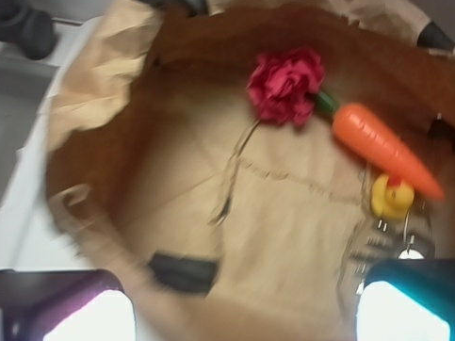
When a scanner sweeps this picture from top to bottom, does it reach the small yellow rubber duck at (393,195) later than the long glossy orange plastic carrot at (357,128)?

Yes

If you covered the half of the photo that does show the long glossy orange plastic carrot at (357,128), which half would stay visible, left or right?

Left

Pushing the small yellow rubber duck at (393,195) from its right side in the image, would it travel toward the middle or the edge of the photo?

The middle

